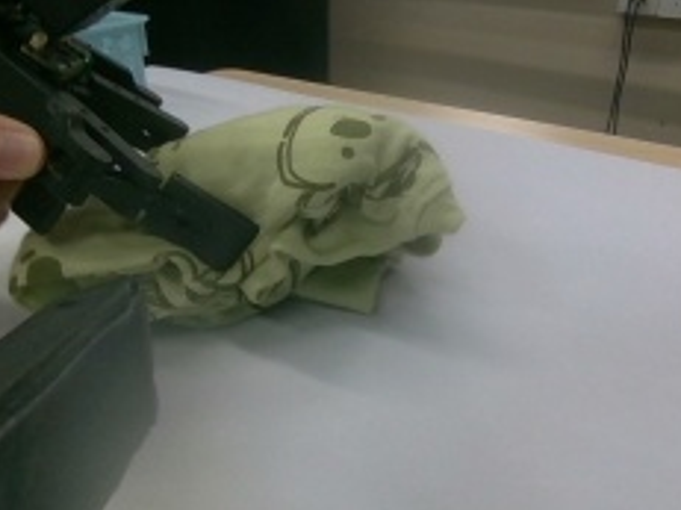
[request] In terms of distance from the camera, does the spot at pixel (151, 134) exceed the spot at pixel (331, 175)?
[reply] yes
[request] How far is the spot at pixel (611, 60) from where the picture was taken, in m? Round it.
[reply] Looks like 1.38 m.
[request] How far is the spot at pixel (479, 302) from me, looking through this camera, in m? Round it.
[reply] Roughly 0.28 m from the viewpoint.
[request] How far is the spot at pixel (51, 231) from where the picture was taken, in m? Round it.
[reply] The spot at pixel (51, 231) sits about 0.28 m away.
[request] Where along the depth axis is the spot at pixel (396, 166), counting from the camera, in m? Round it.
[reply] About 0.25 m from the camera.
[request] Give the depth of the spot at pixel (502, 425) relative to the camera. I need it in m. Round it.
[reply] Depth: 0.22 m.
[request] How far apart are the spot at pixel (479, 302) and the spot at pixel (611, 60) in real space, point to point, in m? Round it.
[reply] That's roughly 1.30 m.
